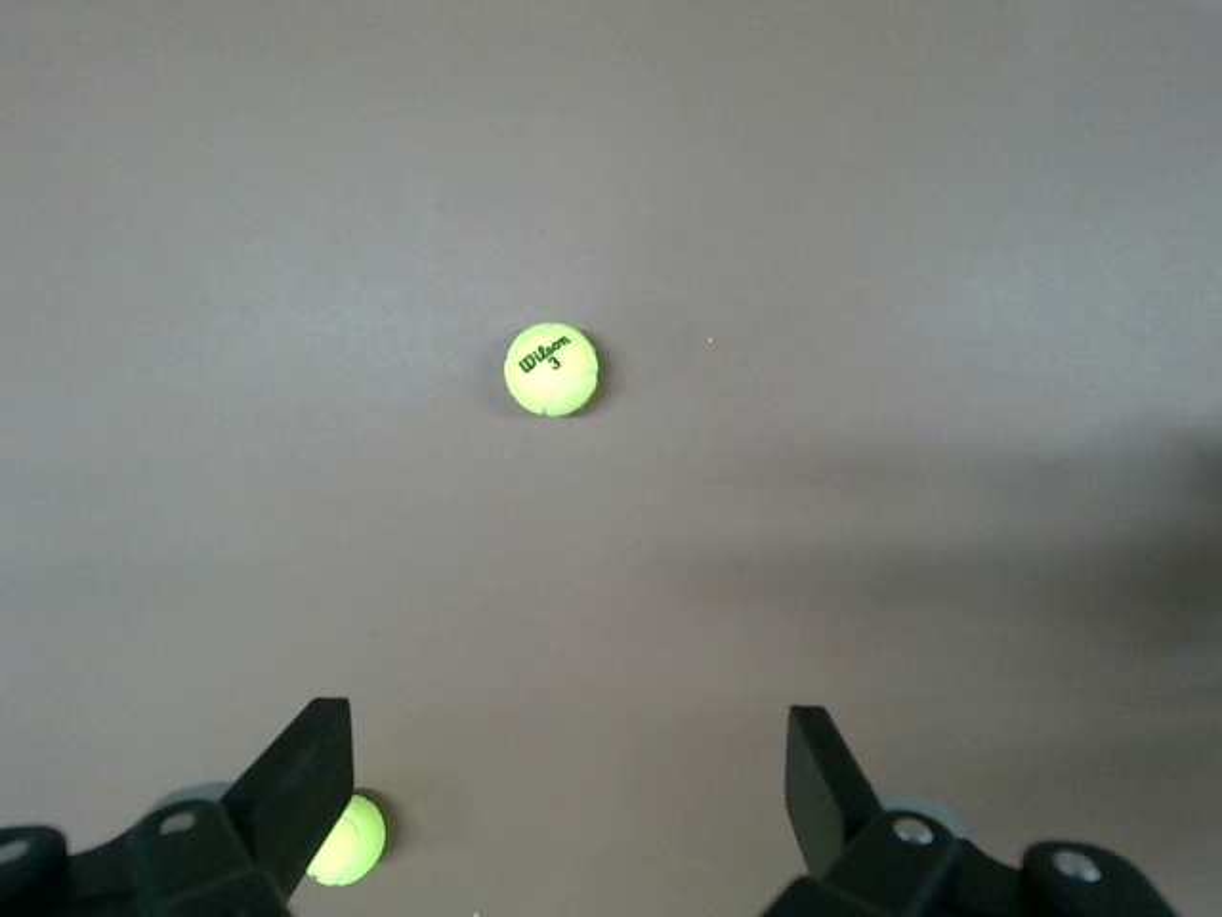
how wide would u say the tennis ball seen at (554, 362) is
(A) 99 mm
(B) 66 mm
B
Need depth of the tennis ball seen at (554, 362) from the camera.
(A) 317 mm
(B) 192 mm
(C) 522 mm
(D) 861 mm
C
